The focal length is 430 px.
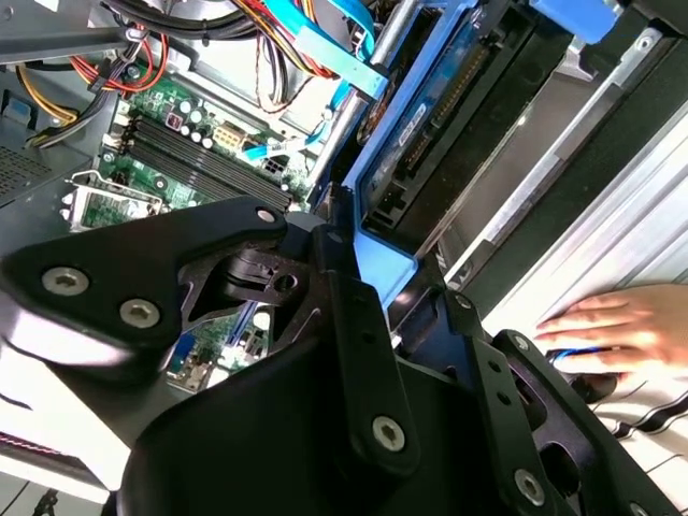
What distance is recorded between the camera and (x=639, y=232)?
1.189 ft

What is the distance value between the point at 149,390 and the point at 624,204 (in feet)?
1.290

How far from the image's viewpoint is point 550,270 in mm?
386

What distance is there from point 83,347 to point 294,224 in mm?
67

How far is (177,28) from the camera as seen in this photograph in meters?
0.241

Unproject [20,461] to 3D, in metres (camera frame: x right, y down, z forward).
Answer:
(-0.214, 0.137, 0.280)

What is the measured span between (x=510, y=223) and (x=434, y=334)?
0.088 meters

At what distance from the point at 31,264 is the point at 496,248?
166 millimetres

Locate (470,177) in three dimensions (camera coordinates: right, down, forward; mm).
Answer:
(40, -25, 133)

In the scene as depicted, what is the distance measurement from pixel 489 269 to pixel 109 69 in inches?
10.20

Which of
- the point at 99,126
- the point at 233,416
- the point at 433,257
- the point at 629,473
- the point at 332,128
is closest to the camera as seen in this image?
the point at 233,416

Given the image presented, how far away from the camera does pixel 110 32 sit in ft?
0.847

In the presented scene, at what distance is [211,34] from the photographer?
24.9 centimetres

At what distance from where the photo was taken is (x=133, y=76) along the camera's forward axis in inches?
11.86

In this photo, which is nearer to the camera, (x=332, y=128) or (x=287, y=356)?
(x=287, y=356)

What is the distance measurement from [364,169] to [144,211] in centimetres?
26.0

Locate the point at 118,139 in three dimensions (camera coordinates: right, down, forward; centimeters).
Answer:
(-16.5, -8.6, 31.2)

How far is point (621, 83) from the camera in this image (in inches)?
6.04

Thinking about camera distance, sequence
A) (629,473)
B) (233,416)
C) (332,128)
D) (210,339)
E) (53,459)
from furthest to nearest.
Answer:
(210,339)
(53,459)
(332,128)
(629,473)
(233,416)

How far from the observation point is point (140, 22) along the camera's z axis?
0.751ft

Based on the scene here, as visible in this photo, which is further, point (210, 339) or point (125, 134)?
point (210, 339)

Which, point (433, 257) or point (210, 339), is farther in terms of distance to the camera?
point (210, 339)

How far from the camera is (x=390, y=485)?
0.197ft
